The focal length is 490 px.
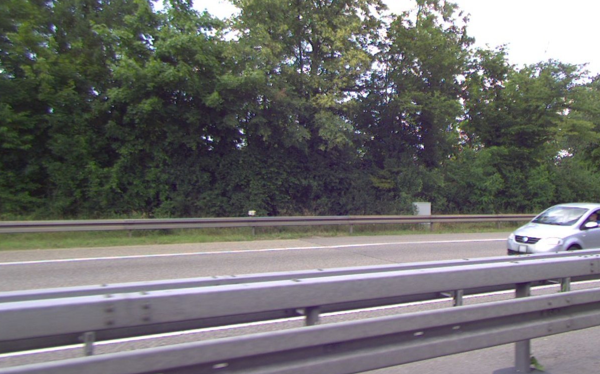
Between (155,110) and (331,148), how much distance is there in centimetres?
765

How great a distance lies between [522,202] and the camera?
89.1ft

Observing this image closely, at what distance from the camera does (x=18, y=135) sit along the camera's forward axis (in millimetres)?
17818

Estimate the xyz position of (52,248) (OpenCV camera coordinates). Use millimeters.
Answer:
(-6831, 1645, 14433)

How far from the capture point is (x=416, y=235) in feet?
61.6

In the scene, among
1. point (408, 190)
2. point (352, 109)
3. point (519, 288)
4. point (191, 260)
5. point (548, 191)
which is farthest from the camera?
point (548, 191)

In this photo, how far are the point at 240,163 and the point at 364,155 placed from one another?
38.8 feet

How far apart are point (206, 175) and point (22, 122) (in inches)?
245

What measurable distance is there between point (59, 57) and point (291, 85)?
32.7 feet

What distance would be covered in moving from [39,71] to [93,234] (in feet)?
20.8

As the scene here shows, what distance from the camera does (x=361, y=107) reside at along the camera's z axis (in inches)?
1052

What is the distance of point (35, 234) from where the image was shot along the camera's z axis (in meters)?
15.8

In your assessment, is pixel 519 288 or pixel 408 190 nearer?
pixel 519 288

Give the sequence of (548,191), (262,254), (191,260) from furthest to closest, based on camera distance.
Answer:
(548,191)
(262,254)
(191,260)

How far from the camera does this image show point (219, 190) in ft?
65.8

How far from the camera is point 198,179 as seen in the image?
19.4 meters

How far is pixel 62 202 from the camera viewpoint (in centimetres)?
1790

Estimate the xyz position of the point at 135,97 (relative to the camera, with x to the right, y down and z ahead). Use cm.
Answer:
(-560, -295, 1753)

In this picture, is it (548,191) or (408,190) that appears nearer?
(408,190)

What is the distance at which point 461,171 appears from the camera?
1002 inches

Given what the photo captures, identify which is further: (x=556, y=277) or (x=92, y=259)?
(x=92, y=259)

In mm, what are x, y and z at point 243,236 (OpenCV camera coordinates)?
(-1892, 1646, 17162)

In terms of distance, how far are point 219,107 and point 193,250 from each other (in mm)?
5909
